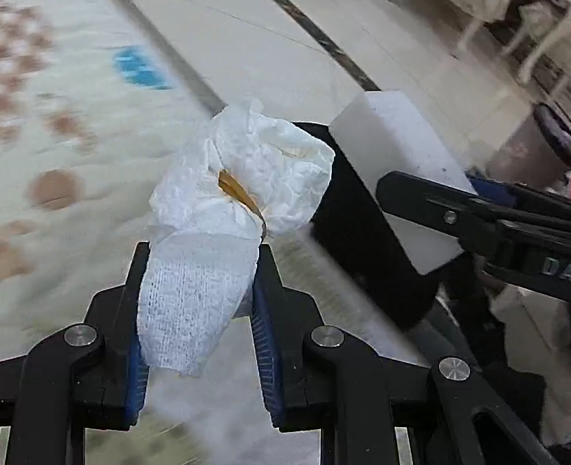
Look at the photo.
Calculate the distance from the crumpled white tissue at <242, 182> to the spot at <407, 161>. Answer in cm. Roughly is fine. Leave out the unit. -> 10
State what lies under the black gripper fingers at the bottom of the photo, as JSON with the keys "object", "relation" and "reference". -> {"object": "patterned pale cloth", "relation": "under", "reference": "black gripper fingers"}
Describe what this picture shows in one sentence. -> A black gripper holds a crumpled white tissue-like item above a pale patterned cloth, with a white box-like object and another black mechanical arm at the right and a light tiled floor behind.
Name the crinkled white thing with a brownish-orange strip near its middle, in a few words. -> a crumpled white tissue or wrapper
